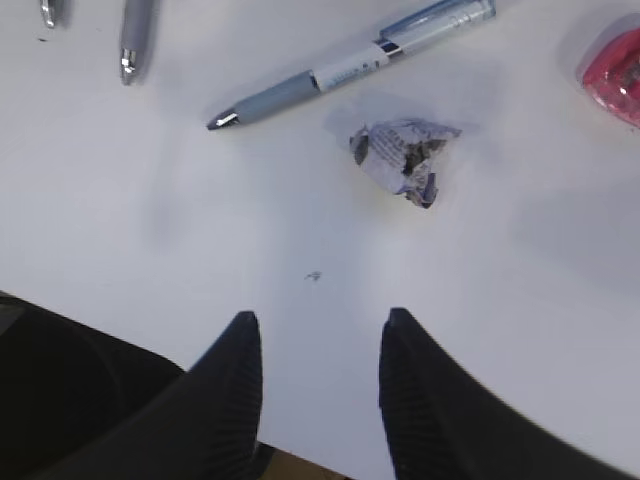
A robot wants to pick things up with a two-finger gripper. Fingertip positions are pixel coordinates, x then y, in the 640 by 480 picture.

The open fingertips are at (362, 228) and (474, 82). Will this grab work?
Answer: Yes

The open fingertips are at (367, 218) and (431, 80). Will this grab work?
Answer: Yes

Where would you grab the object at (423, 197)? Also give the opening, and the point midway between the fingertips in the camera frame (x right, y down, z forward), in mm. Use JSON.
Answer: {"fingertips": [[372, 206], [427, 93]], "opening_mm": 57, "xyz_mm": [36, -33, 228]}

